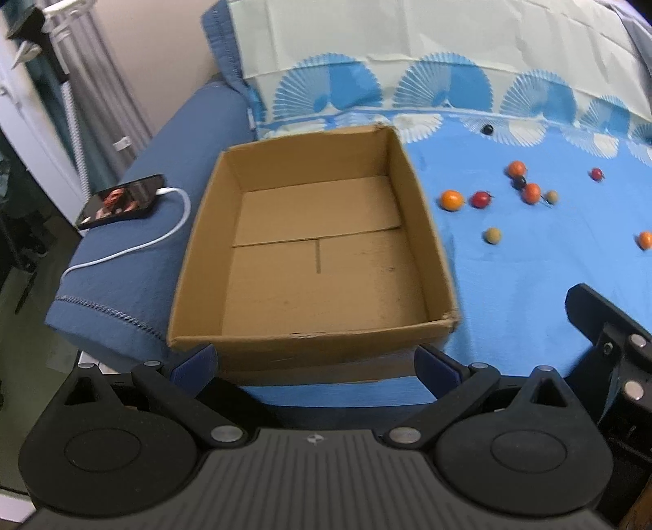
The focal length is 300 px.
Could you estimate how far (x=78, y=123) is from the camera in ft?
1.81

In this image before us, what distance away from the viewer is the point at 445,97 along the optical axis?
614 millimetres

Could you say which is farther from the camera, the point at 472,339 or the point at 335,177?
the point at 335,177

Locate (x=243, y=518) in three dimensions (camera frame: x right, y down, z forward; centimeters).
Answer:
(-1.2, 3.9, 3.5)

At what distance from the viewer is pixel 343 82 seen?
0.62 m

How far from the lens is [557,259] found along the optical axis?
38.0cm

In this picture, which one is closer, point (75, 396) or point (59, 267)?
point (75, 396)

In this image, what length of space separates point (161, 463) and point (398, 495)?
44 mm

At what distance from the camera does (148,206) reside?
0.35 metres

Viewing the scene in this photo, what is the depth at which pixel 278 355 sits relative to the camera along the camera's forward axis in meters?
0.29

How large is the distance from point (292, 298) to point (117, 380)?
32.3 cm

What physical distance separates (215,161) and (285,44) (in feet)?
1.18

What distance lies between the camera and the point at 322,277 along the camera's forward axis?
41.4 centimetres

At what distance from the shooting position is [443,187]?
1.669 ft

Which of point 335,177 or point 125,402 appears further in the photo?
point 335,177

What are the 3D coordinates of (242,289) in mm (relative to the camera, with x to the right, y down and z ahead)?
(-108, 24, 420)

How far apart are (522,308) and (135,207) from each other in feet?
1.80

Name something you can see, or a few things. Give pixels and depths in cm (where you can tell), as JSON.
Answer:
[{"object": "phone", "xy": [122, 201], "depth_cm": 36.3}, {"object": "white cable", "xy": [158, 240]}, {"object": "open cardboard box", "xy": [404, 175], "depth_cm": 41.6}]
